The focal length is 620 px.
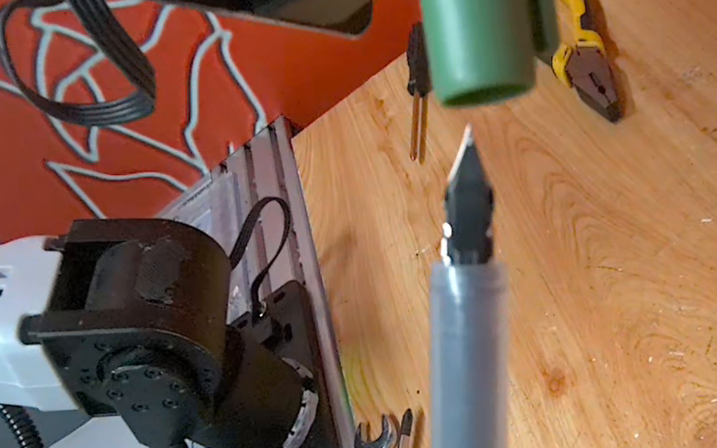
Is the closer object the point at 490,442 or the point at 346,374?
the point at 490,442

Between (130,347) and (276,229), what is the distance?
0.815 feet

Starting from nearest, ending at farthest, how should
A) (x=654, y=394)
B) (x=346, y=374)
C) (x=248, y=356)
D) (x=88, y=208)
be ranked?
(x=654, y=394) < (x=248, y=356) < (x=346, y=374) < (x=88, y=208)

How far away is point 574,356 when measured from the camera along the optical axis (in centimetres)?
29.7

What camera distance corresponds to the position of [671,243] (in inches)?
11.83

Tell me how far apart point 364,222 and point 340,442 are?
16.0 centimetres

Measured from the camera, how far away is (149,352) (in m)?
0.284

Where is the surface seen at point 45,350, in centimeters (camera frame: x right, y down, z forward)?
(-12.7, 5.2, 28.1)

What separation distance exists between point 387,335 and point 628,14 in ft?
0.861

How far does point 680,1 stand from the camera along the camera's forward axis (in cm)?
39.9

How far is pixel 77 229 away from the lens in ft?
1.058

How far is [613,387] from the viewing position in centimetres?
27.4

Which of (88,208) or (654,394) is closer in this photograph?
(654,394)

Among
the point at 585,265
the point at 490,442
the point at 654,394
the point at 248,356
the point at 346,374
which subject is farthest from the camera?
the point at 346,374

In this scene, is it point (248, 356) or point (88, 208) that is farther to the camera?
point (88, 208)

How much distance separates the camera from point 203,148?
643 millimetres

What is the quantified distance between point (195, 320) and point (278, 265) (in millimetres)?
204

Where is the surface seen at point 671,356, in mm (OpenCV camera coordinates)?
(147, 58, 266)

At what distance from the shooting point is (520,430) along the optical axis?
291 millimetres

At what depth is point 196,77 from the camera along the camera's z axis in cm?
60.5

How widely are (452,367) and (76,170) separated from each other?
62.3cm

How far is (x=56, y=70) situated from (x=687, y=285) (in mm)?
523

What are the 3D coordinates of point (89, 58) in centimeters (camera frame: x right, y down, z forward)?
(-21.2, -12.0, 58.5)
